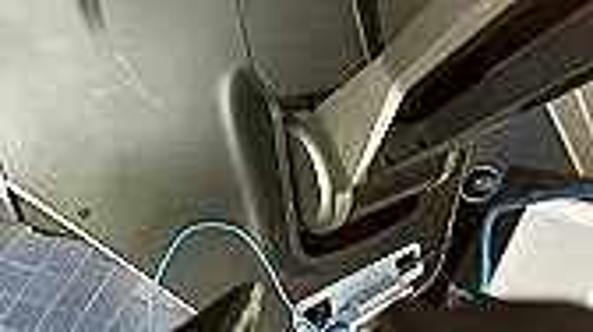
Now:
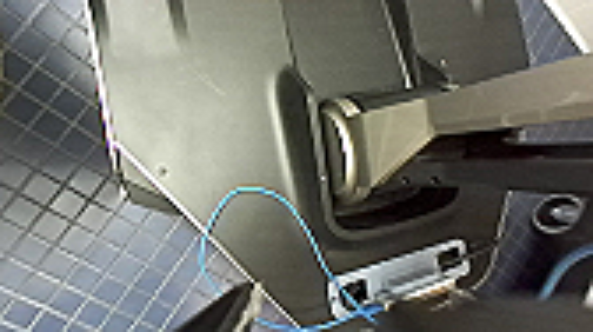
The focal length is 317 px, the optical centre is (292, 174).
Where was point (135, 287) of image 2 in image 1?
[59, 307]
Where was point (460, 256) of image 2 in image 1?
[415, 259]
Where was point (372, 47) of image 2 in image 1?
[335, 37]
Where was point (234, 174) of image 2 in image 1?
[181, 206]
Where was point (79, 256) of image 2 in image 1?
out of view
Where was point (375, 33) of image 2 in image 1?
[339, 19]
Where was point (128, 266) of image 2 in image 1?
[47, 285]
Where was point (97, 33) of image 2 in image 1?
out of view
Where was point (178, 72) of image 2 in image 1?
[93, 76]
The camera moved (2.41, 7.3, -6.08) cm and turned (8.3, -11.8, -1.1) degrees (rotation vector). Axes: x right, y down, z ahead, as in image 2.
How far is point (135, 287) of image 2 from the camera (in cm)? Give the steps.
Same point in image 1: (59, 307)
Lens distortion: small
Without the rotation = (59, 307) rotated by (-8.3, 11.8, 1.1) degrees = (133, 341)
Shift in y = 341 − 287 = 54 px
Pixels from centre = 341 − 174 = 167 px
Depth = (focal length × move down − pixels from centre × move ahead) / shift = (317 × 7.3 − 167 × (-6.08)) / 54 = (2314.1 − (-1015.36)) / 54 = 3329.46 / 54 = 61.7 cm
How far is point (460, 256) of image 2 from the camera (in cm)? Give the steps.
Same point in image 1: (415, 259)
Lens distortion: small
Without the rotation = (415, 259) rotated by (-8.3, 11.8, 1.1) degrees = (505, 328)
Shift in y = 328 − 256 = 72 px
Pixels from centre = 328 − 174 = 154 px
Depth = (focal length × move down − pixels from centre × move ahead) / shift = (317 × 7.3 − 154 × (-6.08)) / 72 = (2314.1 − (-936.32)) / 72 = 3250.42 / 72 = 45.1 cm
